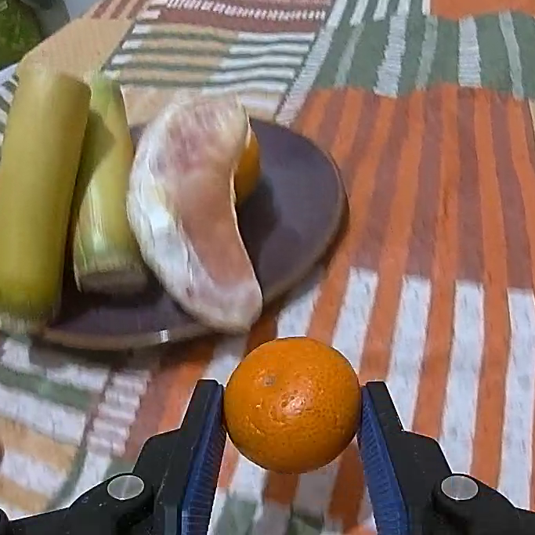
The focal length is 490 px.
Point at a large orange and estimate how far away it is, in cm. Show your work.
Position in the image: (294, 398)
Edges: (224, 405), (359, 405)
Apparent size = 359 - 224 = 135 px
Real size: about 3.1 cm
Distance = focal length * real size / apparent size = 490 * 3.1 / 135 = 11.3 cm
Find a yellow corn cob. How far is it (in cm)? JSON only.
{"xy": [28, 232], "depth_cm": 17.7}
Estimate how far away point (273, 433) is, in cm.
10.3
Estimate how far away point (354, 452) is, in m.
0.169
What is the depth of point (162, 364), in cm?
19.9
